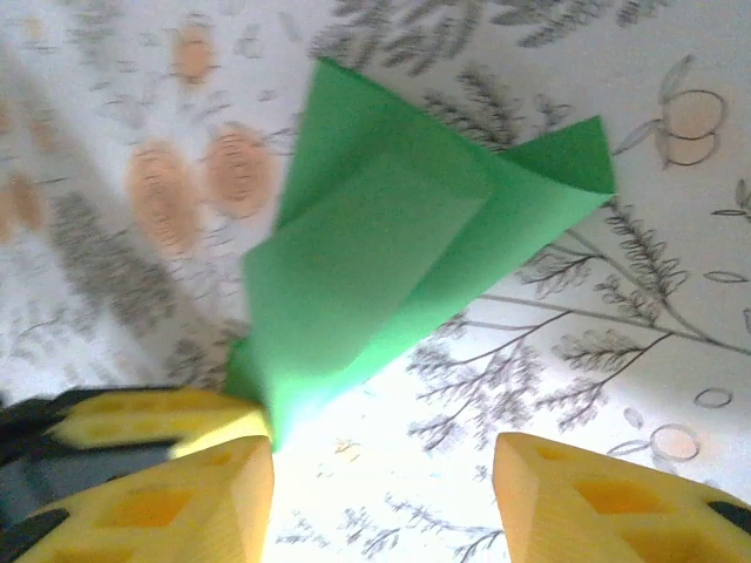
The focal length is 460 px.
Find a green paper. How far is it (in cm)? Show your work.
Pixel: (405, 217)
Opposite edges: (305, 113), (455, 313)
Size in the image = √((455 − 305)² + (313 − 113)²) = 250 px
Real size ≈ 6.7 cm
Distance = focal length × real size / size in the image = 460 × 6.7 / 250 = 12.3 cm
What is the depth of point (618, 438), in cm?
10.7
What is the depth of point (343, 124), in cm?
11.9
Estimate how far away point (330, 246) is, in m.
0.133
